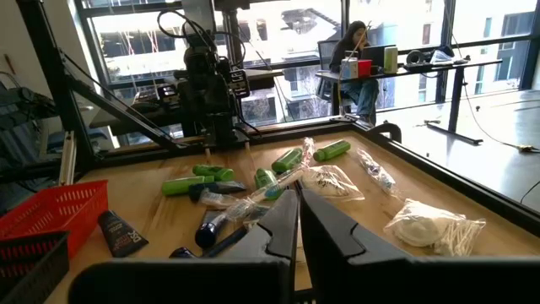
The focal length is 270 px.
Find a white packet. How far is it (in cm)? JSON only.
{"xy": [325, 178], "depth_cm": 47.3}
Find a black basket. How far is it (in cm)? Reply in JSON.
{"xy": [25, 286], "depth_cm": 27.7}
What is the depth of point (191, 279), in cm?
3.4
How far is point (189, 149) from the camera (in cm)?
73.4
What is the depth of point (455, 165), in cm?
237.8
